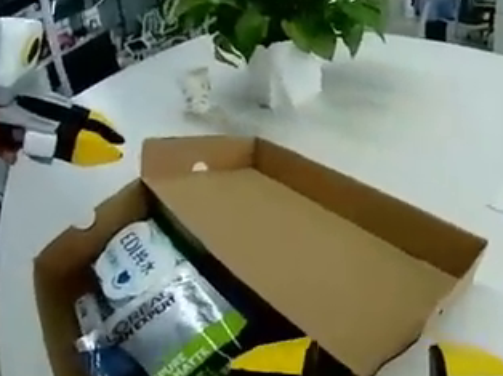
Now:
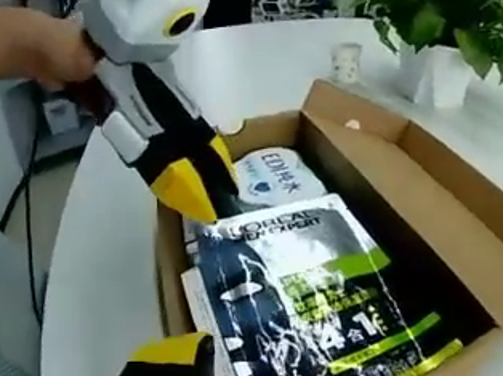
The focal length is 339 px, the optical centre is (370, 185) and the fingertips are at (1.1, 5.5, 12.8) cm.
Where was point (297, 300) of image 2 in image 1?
out of view
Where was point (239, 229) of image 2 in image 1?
[112, 333]
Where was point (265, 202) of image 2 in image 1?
[128, 293]
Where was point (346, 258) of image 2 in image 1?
[206, 331]
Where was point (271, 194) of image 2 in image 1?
[132, 282]
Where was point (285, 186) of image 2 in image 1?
[143, 268]
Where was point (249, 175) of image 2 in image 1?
[111, 267]
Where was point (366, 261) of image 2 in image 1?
[222, 330]
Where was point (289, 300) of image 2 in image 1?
out of view
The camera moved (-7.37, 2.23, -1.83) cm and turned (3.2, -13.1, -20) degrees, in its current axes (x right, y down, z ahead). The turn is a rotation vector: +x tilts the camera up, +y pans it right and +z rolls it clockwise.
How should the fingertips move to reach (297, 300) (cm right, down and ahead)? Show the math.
In image 1: out of view, so can't triangulate
Depth ~ 18.6 cm
Right of the camera ~ -4.2 cm
Down from the camera ~ 6.7 cm
Offset = (right, down, depth) - fingertips = (-4.2, 6.7, 18.6) - (1.1, 5.5, 12.8) = (-5.3, 1.2, 5.8) cm
Between the fingers? no
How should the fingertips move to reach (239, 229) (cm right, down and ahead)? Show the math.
In image 1: (112, 333)
Lens distortion: too large to triangulate
Depth ~ 22.3 cm
Right of the camera ~ -9.1 cm
Down from the camera ~ 3.1 cm
Offset = (right, down, depth) - fingertips = (-9.1, 3.1, 22.3) - (1.1, 5.5, 12.8) = (-10.2, -2.4, 9.5) cm
Between the fingers? no
